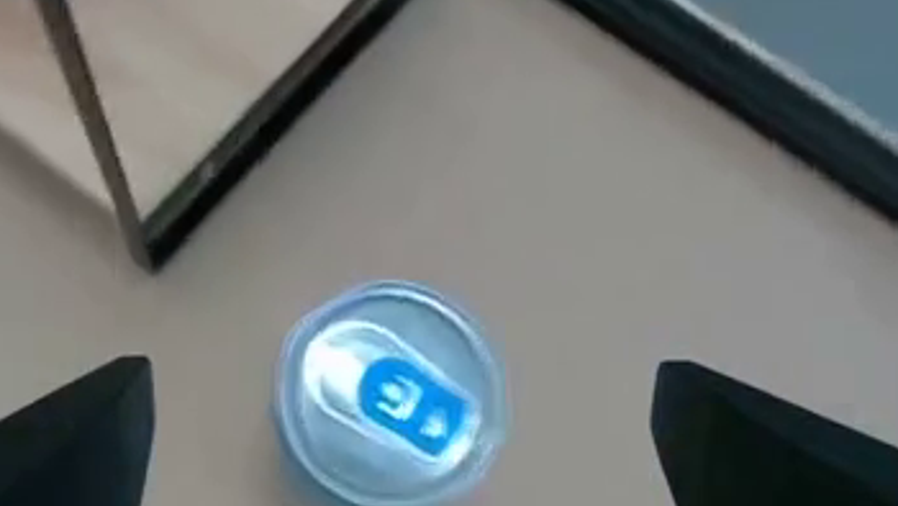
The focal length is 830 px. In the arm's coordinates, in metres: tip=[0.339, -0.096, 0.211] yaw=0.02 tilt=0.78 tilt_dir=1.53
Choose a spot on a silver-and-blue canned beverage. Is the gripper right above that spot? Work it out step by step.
Silver-and-blue canned beverage: pixel (391, 407)
Going straight down, the gripper lands at: (358, 493)
Gap right in the picture ≈ 0.007 m
Gap up in the picture ≈ 0.019 m
Picture right, in the arm's axes = (cos(yaw), sin(yaw)) = (cos(0.02), sin(0.02)) = (1.000, 0.020)
Picture up, in the arm's axes = (-sin(yaw), cos(yaw)) = (-0.020, 1.000)
Move = gap right × picture right + gap up × picture up = 0.007 × (1.000, 0.020) + 0.019 × (-0.020, 1.000) = (0.007, 0.019) m
Target = tip + move = (0.339, -0.096) + (0.007, 0.019) = (0.346, -0.077) m
Length of the move = √(0.007² + 0.019²) = 0.02025 m
Lined up (within 0.02 m)? 0.02025 ≥ 0.02, so no
